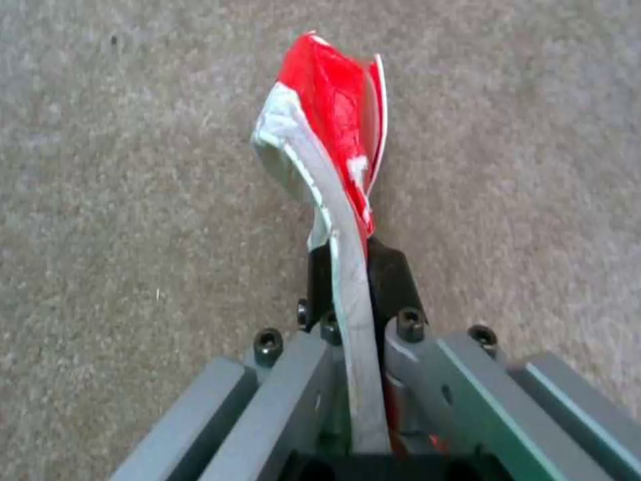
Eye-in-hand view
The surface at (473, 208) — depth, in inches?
Approximately 7.0 inches
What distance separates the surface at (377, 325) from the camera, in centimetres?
Approximately 10.3 centimetres
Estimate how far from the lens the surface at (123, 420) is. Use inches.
Approximately 5.4 inches
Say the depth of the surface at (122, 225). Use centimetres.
Approximately 15.5 centimetres
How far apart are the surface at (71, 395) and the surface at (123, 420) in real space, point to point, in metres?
Approximately 0.023 metres
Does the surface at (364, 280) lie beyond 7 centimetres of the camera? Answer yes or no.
Yes
